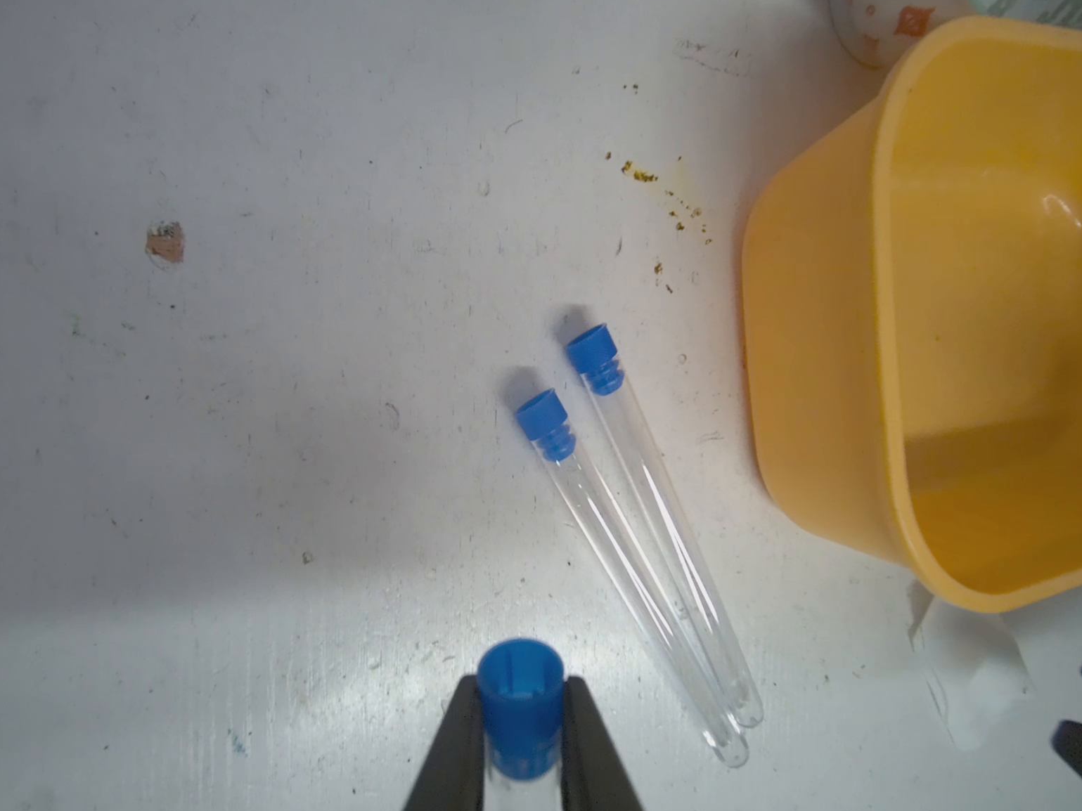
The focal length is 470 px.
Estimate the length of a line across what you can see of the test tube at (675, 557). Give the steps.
Actual size ≈ 16.7 cm
Opposite edges: (583, 333), (745, 726)
Apparent size = sqrt((745 - 583)^2 + (726 - 333)^2) = 425 px
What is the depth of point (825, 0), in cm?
20.4
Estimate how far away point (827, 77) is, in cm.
20.4
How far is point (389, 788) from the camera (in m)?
0.157
